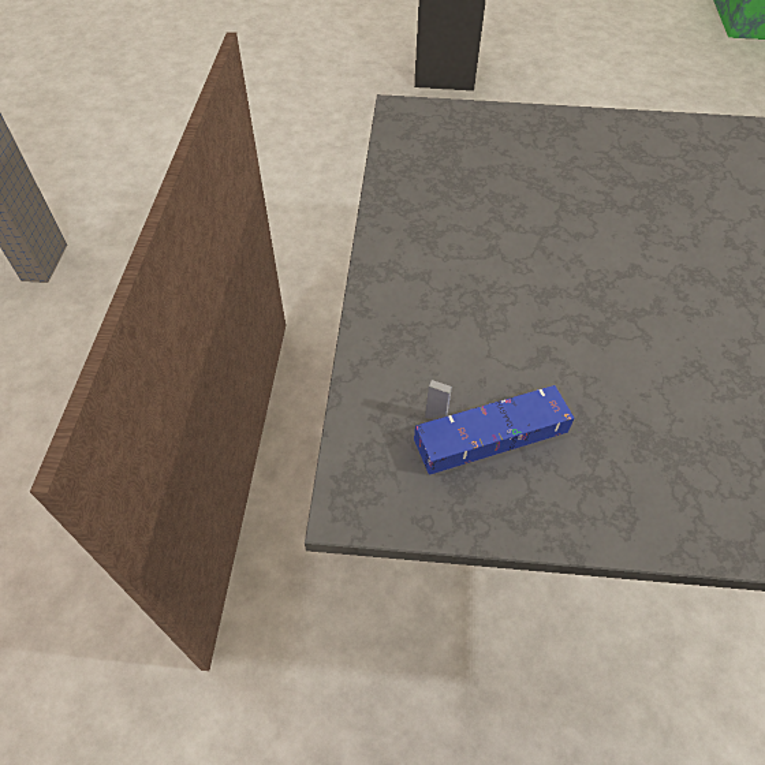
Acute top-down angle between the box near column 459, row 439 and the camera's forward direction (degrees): 70 deg
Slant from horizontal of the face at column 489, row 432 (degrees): 0 deg
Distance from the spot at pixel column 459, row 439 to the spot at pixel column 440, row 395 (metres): 0.062 meters
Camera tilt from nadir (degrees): 35 deg
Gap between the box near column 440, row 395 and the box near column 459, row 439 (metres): 0.010 meters
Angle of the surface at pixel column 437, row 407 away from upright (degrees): 0 deg
